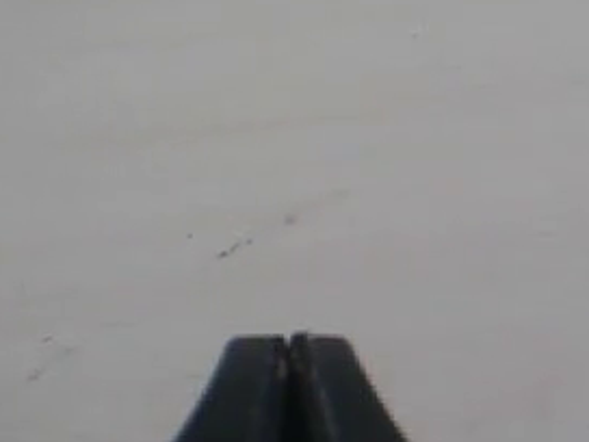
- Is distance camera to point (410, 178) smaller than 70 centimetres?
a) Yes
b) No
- a)
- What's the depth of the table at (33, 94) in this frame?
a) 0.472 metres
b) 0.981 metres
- a)
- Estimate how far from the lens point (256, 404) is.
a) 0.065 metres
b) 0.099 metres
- b)
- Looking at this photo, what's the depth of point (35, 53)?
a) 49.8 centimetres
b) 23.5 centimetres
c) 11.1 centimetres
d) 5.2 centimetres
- a)
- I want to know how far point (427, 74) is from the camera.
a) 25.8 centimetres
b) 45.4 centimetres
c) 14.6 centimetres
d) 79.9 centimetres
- b)
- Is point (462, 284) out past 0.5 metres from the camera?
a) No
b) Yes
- a)
